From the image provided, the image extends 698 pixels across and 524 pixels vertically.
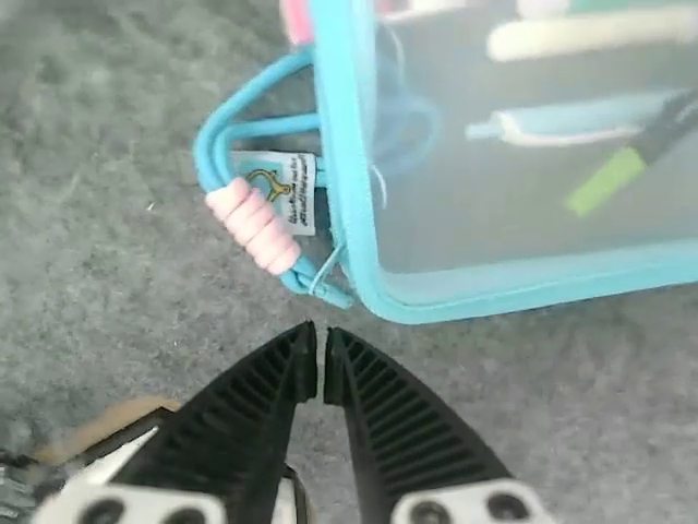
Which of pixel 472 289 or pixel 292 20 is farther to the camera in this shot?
pixel 472 289

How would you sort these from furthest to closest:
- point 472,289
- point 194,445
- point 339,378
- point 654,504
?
point 654,504 > point 472,289 > point 339,378 > point 194,445

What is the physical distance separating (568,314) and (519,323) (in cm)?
2.0

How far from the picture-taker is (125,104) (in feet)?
0.54

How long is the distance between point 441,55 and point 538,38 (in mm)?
33

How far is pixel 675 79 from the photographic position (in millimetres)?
171

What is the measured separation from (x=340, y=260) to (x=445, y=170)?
5.0 centimetres

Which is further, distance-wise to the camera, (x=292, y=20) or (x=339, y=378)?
(x=292, y=20)

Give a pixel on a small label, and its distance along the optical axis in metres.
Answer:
(286, 189), 0.177 metres

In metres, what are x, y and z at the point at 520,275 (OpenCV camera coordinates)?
(0.062, 0.005, 0.189)

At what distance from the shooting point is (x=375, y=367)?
0.12 metres

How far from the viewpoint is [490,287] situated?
0.18 meters

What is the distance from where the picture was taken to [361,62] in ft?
0.53

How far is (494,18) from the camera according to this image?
16.3 centimetres

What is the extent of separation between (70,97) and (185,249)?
0.06 metres

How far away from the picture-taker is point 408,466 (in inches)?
3.37

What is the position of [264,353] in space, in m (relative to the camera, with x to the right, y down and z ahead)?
(-0.023, 0.022, 0.118)

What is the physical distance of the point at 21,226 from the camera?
177mm
